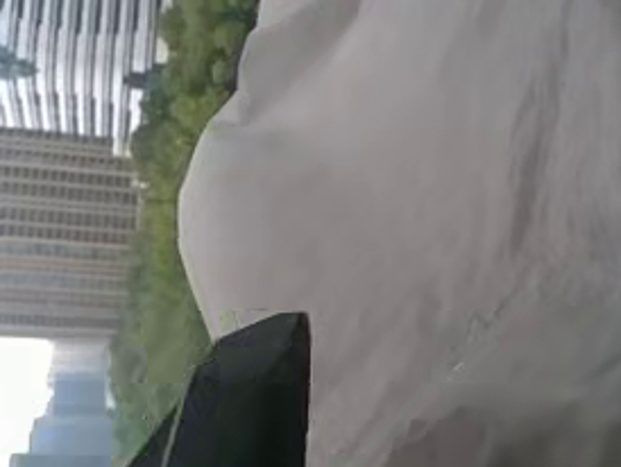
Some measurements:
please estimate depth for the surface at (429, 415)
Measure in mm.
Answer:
98 mm
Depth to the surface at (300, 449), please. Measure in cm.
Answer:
7.7 cm
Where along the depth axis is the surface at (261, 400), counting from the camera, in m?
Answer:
0.075 m
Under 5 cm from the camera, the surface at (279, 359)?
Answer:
No
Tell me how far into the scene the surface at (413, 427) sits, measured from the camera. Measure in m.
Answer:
0.100 m
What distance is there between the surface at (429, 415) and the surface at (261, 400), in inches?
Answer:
1.2 in
